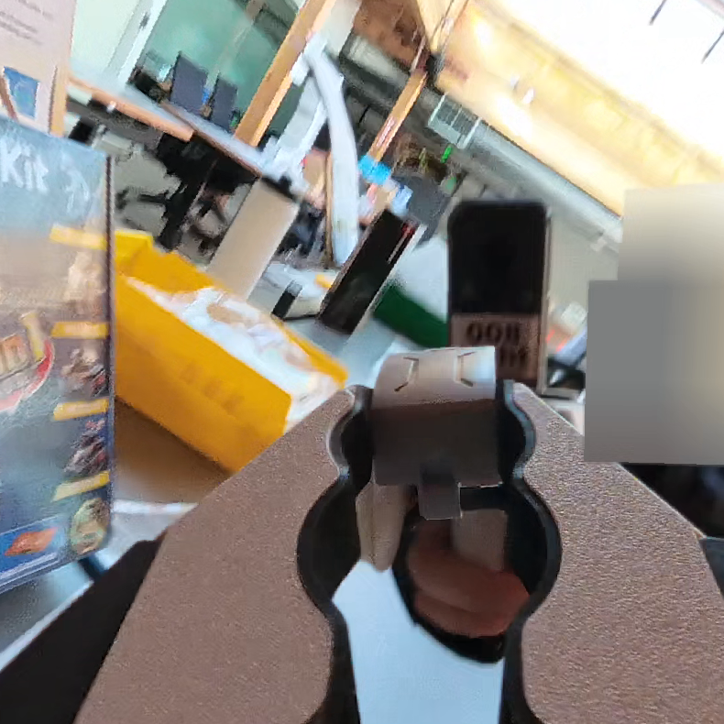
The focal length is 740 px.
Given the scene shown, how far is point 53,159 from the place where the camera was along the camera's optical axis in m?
0.396

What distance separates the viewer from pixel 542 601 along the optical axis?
0.085 m

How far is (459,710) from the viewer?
52.5cm

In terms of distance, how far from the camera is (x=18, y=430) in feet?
1.224

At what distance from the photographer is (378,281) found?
1.486 m

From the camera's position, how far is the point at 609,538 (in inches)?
3.49

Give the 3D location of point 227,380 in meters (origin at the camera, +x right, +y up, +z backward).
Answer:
(-0.115, -0.028, -0.680)

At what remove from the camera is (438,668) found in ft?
1.869

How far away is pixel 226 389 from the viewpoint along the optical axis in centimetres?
68.2

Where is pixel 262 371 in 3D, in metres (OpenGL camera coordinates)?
(-0.092, -0.022, -0.746)

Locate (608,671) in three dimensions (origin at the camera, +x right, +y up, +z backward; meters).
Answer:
(0.026, -0.033, -0.070)

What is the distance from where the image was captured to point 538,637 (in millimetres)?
75
